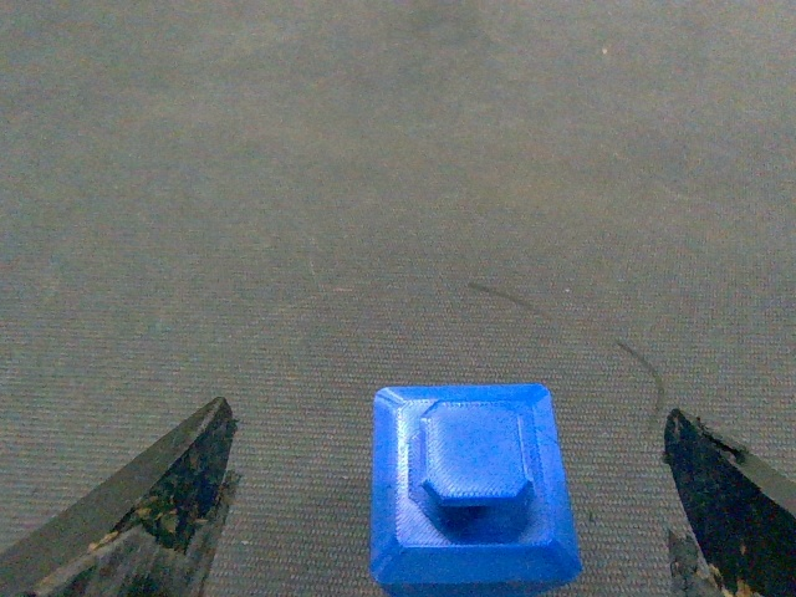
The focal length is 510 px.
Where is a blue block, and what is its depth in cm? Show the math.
Pixel: (470, 513)
Edges: (372, 490), (566, 490)
Apparent span = 566 - 372 = 194 px
Real span ≈ 4.3 cm
Distance = focal length × real span / apparent span = 510 × 4.3 / 194 = 11.3 cm
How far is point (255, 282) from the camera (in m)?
0.247
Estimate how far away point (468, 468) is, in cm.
10.1
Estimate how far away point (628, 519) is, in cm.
17.7
